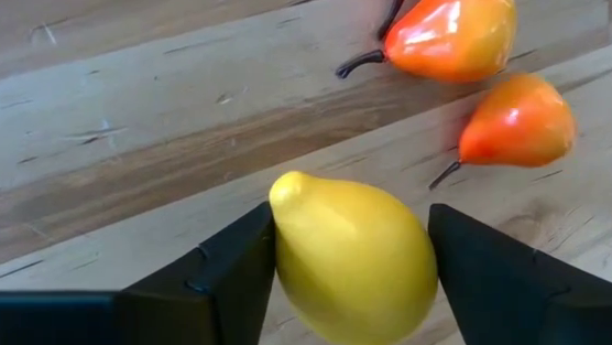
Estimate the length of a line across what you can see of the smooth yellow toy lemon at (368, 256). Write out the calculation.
True size ≈ 4.0 cm
Opposite edges: (278, 267), (432, 250)
Size in pixels = √((432 - 278)² + (267 - 250)²) = 155 px
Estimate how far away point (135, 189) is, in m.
0.101
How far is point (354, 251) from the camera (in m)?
0.084
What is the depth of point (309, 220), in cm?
8.7
